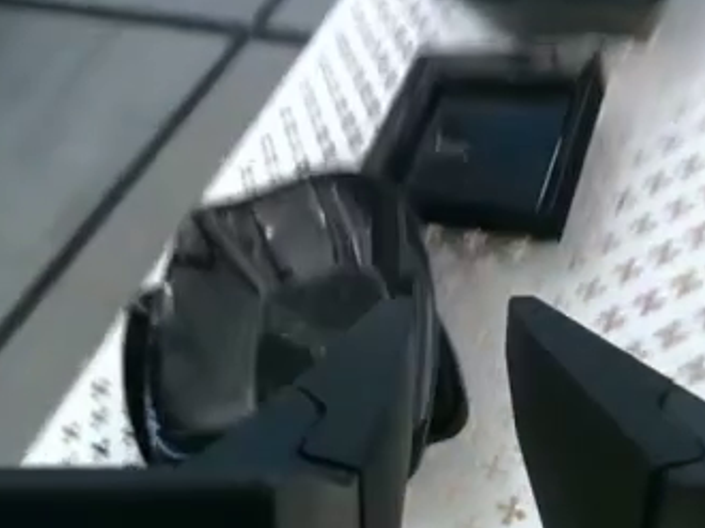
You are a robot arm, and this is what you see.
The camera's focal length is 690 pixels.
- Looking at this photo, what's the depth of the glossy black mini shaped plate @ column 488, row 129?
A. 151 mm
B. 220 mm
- B. 220 mm
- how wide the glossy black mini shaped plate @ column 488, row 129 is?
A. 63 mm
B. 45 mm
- A. 63 mm
